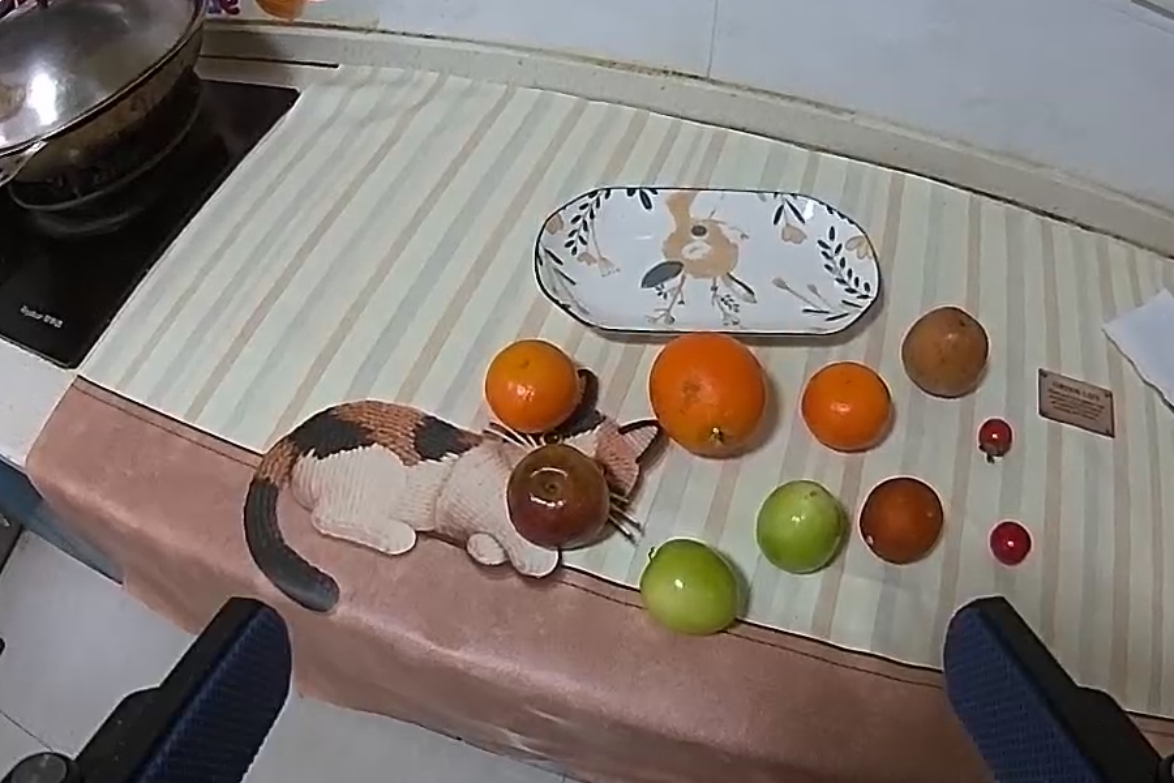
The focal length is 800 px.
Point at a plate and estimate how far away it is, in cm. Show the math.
Position in the image: (633, 257)
Edge pixels: (535, 257), (878, 263)
Size in the image = √((878 − 535)² + (263 − 257)²) = 343 px
Real size ≈ 28.0 cm
Distance = focal length × real size ÷ size in the image = 800 × 28.0 ÷ 343 = 65.3 cm
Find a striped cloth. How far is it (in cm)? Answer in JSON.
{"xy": [364, 257], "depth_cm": 66.3}
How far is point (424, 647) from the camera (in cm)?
47.1
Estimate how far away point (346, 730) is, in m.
1.13
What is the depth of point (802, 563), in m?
0.48
